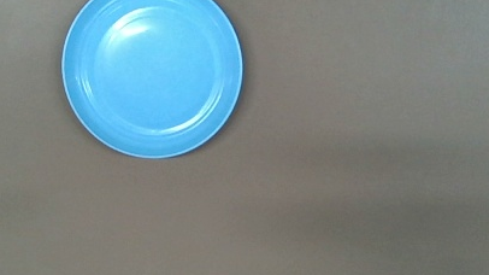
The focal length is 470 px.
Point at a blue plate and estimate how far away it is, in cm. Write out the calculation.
Location: (151, 56)
Endpoints: (62, 67), (242, 67)
Size in the image = 242 - 62 = 180 px
Real size: about 20.0 cm
Distance from the camera = focal length * real size / size in the image = 470 * 20.0 / 180 = 52.2 cm
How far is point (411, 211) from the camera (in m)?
0.553
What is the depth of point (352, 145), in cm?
54.2
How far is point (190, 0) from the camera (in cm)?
51.0
